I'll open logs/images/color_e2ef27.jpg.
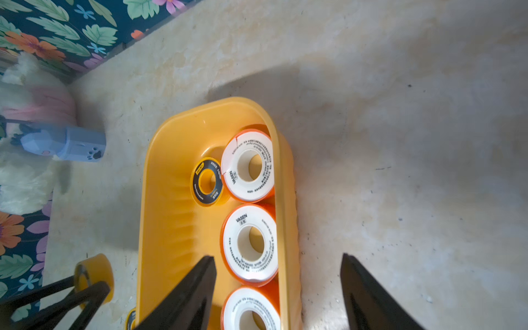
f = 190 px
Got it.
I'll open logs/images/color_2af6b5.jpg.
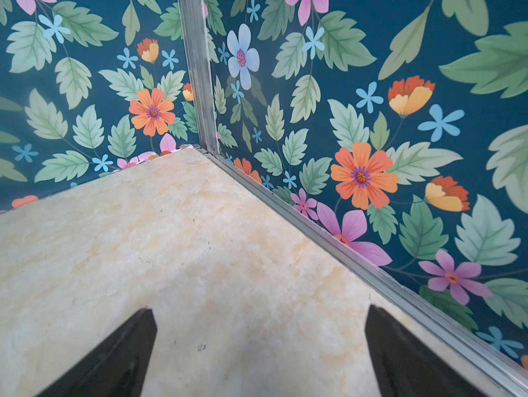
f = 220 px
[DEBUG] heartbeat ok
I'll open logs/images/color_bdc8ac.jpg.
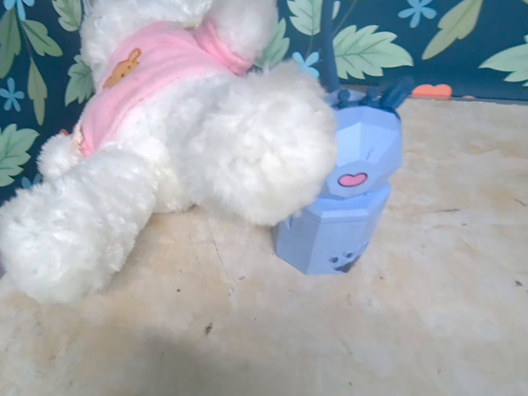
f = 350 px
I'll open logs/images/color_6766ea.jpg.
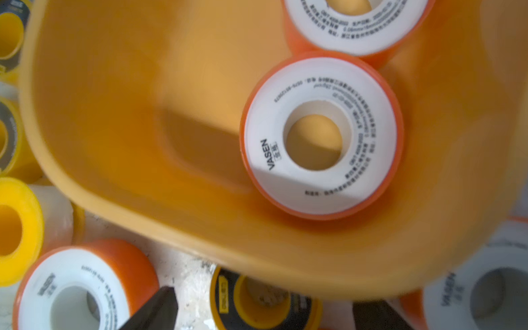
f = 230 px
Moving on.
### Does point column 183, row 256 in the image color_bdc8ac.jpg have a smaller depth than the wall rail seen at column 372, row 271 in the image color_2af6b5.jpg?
yes

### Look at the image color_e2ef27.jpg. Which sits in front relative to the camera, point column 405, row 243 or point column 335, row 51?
point column 405, row 243

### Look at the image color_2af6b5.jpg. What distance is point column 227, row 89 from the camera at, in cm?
42.9 centimeters

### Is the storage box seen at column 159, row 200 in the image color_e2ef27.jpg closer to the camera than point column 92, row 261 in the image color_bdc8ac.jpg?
no

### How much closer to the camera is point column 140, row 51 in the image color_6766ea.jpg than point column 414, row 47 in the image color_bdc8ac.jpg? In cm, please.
27.2 centimeters

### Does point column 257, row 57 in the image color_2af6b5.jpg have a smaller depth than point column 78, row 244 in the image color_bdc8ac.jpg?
no

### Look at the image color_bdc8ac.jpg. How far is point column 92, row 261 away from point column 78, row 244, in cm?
1.4 centimeters

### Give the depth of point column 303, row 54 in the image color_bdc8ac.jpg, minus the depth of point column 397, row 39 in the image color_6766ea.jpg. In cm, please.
29.7 centimeters

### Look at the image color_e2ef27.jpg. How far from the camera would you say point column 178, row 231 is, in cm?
22.3 centimeters

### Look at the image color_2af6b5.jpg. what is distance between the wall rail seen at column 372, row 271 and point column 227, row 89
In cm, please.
38.1 centimeters

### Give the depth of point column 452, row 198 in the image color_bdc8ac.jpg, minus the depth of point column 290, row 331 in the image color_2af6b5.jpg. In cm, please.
8.8 centimeters

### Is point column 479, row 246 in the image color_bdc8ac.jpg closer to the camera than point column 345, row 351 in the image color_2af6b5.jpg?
no

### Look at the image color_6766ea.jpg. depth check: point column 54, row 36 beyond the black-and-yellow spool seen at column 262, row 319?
no

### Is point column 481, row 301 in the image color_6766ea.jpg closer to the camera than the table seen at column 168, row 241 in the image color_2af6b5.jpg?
yes

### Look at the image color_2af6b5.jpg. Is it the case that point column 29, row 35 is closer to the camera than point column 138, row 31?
yes

